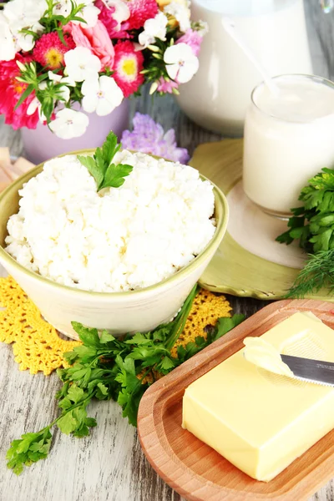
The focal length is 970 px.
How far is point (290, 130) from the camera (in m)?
0.671
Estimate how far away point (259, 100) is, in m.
0.697
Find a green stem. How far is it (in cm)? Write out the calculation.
Position in the image: (181, 319)
Endpoints: (168, 349), (196, 284)
Span in pixels = √((196 - 168)² + (349 - 284)²) = 71 px
Real span ≈ 4.6 cm
Depth = focal length · real span / span in pixels = 970 · 4.6 / 71 = 62.8 cm
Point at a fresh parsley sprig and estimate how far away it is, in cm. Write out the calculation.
Position in the image: (112, 377)
Endpoints: (7, 455), (242, 315)
Span in pixels = √((242 - 7)² + (455 - 315)²) = 274 px
Real span ≈ 16.5 cm
Depth = focal length · real span / span in pixels = 970 · 16.5 / 274 = 58.4 cm
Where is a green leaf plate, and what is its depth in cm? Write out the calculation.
Position in the image: (231, 253)
Endpoints: (208, 143), (265, 298)
Span in pixels = √((265 - 208)² + (298 - 143)²) = 165 px
Real span ≈ 11.5 cm
Depth = focal length · real span / span in pixels = 970 · 11.5 / 165 = 67.6 cm
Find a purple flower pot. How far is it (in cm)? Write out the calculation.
Position in the image: (90, 139)
Endpoints: (24, 150), (128, 118)
Span in pixels = √((128 - 24)² + (150 - 118)²) = 109 px
Real span ≈ 8.4 cm
Depth = focal length · real span / span in pixels = 970 · 8.4 / 109 = 74.8 cm
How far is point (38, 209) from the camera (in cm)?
59.8
